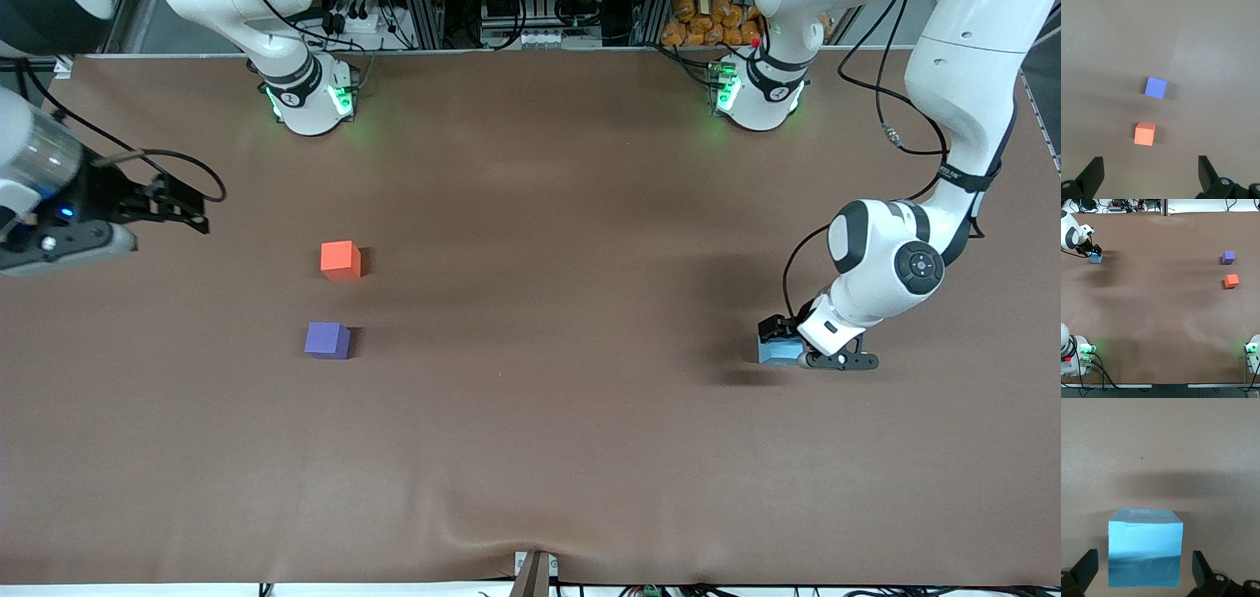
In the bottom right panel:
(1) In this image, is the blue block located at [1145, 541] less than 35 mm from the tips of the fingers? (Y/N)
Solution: N
